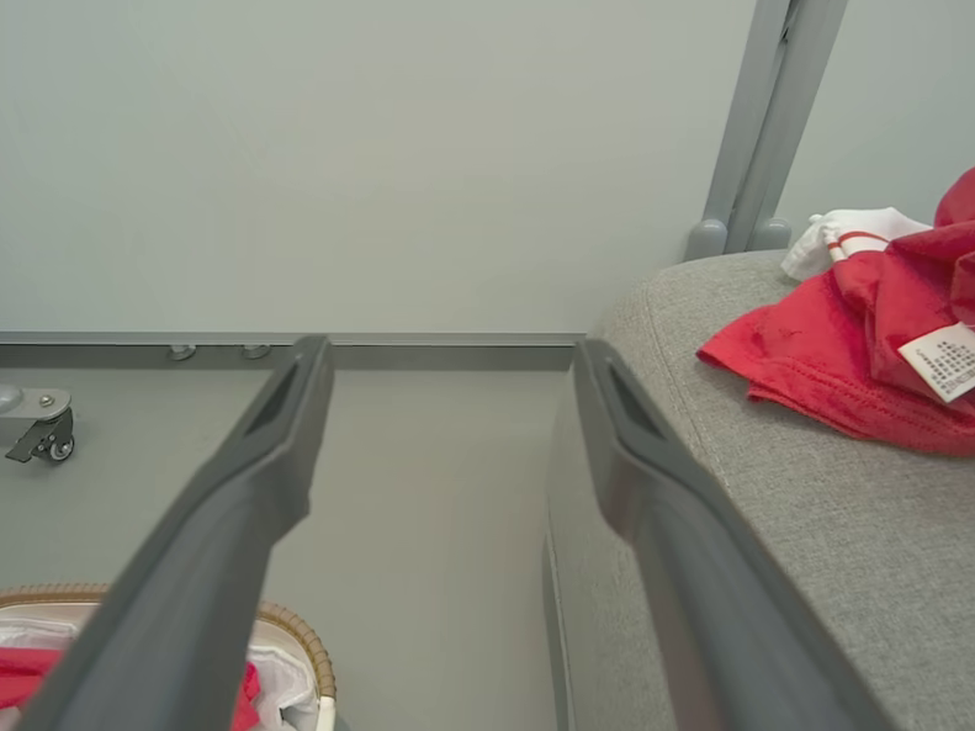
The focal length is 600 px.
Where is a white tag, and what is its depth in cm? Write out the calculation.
Position in the image: (954, 358)
Edges: (939, 329), (973, 387)
Apparent size = √((973 - 939)² + (387 - 329)²) = 67 px
Actual size ≈ 2.4 cm
Distance = focal length × actual size / apparent size = 600 × 2.4 / 67 = 21.5 cm
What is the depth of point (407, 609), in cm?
54.8
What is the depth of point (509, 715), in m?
0.475
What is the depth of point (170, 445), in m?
0.716
